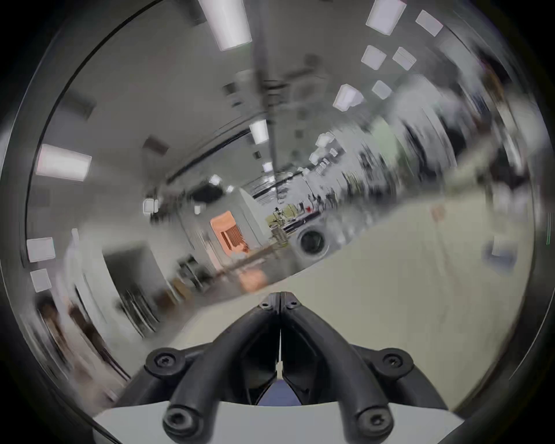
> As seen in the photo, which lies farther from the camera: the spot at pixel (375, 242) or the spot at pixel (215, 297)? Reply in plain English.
Between the spot at pixel (375, 242) and the spot at pixel (215, 297), the greater distance from the camera belongs to the spot at pixel (215, 297).
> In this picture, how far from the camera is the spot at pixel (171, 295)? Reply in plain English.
The z-distance from the camera to the spot at pixel (171, 295) is 4.30m.
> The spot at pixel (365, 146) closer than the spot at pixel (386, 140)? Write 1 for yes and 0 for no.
0
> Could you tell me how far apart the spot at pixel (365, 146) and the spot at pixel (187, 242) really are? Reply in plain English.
The spot at pixel (365, 146) and the spot at pixel (187, 242) sit about 9.16m from each other.
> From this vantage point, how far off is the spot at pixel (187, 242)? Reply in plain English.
From the lens, the spot at pixel (187, 242) is about 6.51m away.
